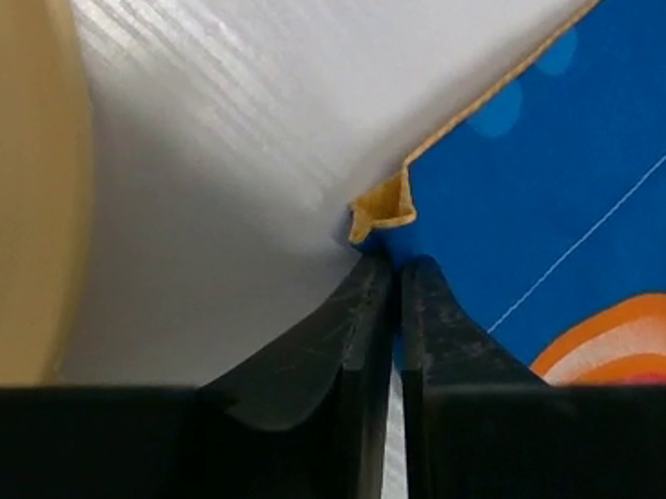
1. Does the point at (454, 360) appear closer to the camera than the point at (547, 251) in this picture?
Yes.
2. What's the z-distance of the point at (340, 126) from the camera (cm)?
15.0 cm.
3. Checking: how far is the point at (80, 338) from my camera right now (cm)?
14.4 cm.
4. From the camera, how far is the point at (78, 380) (cm)?
14.5 cm.
5. What's the camera depth reading for the point at (195, 352) (cm)?
15.0 cm.
6. Please tell me the depth of the point at (532, 40) as seen from the camera. (in cm)
15.8 cm.
